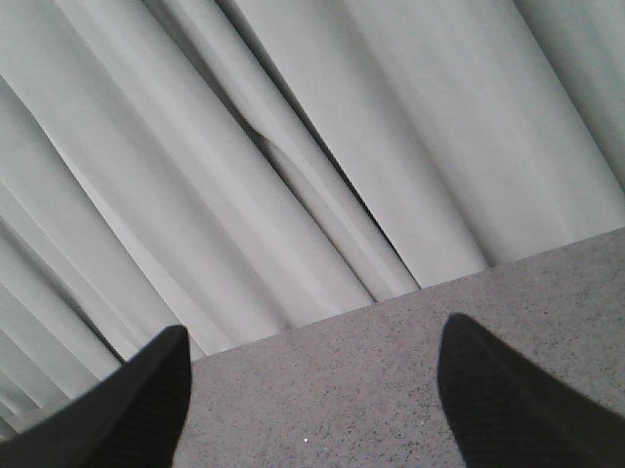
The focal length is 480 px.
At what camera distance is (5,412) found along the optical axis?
49.71 inches

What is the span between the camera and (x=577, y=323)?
45.1 centimetres

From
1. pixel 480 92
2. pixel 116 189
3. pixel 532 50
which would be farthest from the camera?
pixel 116 189

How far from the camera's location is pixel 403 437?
453 mm

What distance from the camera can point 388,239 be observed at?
0.655 m

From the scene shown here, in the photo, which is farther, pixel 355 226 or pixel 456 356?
pixel 355 226

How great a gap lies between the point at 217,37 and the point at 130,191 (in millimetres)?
287

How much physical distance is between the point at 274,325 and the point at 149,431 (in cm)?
73.0

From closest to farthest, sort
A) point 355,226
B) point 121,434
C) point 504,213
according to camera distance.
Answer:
point 121,434
point 504,213
point 355,226

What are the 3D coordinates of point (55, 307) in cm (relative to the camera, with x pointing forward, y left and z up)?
(96.4, 52.2, -16.8)

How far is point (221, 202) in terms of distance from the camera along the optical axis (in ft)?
2.432

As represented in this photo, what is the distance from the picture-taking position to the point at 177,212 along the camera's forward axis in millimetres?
750

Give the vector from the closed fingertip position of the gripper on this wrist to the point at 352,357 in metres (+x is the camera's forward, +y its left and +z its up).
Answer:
(0.498, -0.045, -0.140)

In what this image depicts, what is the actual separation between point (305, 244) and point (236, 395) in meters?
0.244

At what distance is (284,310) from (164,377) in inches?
28.16

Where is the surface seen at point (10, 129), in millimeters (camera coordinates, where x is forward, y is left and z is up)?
(757, 480, 149)

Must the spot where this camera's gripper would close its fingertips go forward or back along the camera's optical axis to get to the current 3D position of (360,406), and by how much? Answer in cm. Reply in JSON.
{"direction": "forward", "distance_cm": 40.8}

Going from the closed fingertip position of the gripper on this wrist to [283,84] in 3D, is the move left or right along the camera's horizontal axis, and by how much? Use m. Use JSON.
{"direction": "left", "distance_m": 0.041}

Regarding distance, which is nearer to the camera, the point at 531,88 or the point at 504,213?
the point at 531,88

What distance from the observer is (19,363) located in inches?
43.46

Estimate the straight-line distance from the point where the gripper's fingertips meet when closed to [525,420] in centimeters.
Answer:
5.4

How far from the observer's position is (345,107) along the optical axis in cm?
57.0

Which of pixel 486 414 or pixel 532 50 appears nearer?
pixel 486 414

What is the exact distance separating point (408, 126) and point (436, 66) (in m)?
0.075

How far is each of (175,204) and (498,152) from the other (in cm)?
47.4

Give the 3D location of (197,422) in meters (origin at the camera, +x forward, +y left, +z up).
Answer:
(0.704, 0.173, -0.291)

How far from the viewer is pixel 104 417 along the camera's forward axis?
0.246 ft
